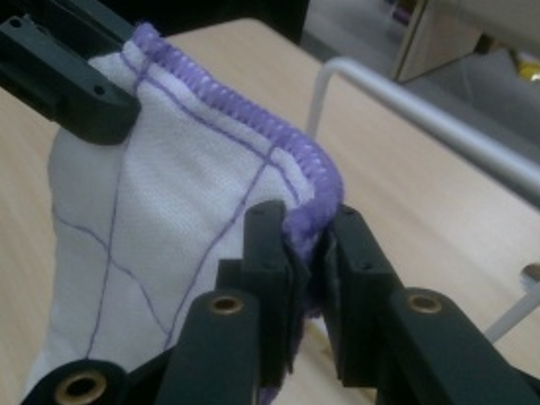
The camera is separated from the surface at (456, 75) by 1.88 m.
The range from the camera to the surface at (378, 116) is 0.53 m.
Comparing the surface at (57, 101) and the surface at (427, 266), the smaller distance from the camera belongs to the surface at (57, 101).
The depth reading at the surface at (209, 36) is 0.61 m.
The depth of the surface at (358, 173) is 0.46 m.
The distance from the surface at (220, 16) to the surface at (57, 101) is 1.54 m.
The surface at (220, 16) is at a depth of 1.52 m.
